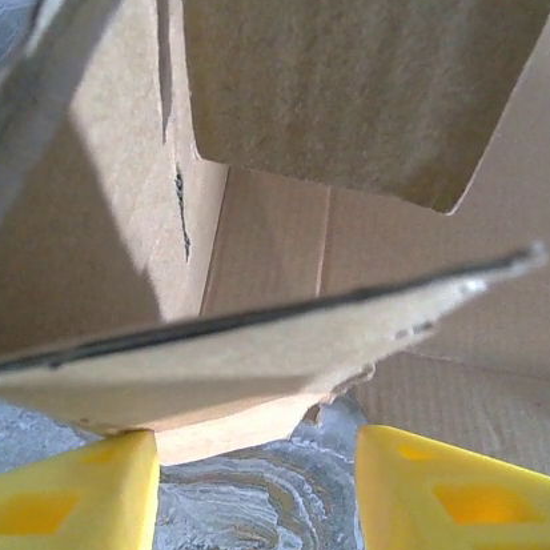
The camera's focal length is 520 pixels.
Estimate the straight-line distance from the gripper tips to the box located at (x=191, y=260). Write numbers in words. Eight centimetres.
